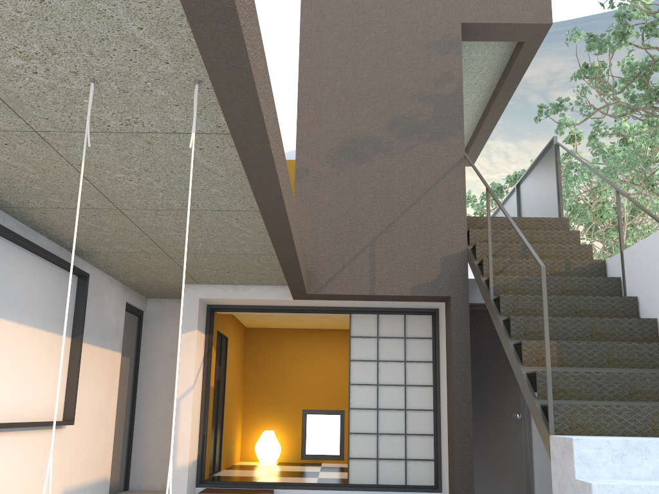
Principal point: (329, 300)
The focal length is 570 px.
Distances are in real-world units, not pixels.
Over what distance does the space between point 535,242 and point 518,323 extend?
1700 millimetres

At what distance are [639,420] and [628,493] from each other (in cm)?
74

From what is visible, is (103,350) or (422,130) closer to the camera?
(103,350)

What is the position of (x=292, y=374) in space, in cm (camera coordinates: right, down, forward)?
(-58, 115, 891)

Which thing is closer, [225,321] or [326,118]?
[326,118]

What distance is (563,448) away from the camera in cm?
320

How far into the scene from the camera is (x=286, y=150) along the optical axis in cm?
963

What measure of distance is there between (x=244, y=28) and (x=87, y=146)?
1.43 meters

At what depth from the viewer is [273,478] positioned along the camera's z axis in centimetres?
654

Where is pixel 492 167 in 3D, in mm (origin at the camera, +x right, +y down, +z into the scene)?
(5288, -4317, 18417)

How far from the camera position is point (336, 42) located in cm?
613

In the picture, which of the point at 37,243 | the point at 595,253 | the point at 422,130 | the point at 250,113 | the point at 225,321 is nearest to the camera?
the point at 250,113

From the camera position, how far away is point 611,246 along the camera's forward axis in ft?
41.9

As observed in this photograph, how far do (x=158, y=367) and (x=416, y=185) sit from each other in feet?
11.7

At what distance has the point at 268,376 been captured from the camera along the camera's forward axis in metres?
8.90

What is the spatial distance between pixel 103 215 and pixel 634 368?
383 cm

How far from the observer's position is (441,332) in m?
6.04

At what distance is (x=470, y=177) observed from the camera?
1852 centimetres

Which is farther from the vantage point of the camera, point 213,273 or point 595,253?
point 595,253

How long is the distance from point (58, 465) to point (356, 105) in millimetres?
4431

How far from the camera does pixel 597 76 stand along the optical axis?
6.34 meters

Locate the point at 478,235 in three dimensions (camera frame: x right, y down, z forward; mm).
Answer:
(1497, -659, 5708)

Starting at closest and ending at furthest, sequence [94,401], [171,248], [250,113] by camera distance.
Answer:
[250,113] → [171,248] → [94,401]
